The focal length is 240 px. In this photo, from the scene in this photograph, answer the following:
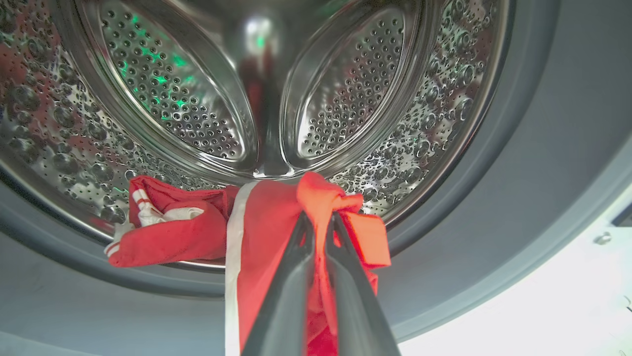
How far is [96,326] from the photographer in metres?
0.138

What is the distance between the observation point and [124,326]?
0.476 ft

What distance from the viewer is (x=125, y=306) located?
15.6 cm

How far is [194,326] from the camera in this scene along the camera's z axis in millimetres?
161

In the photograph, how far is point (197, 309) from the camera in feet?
0.562
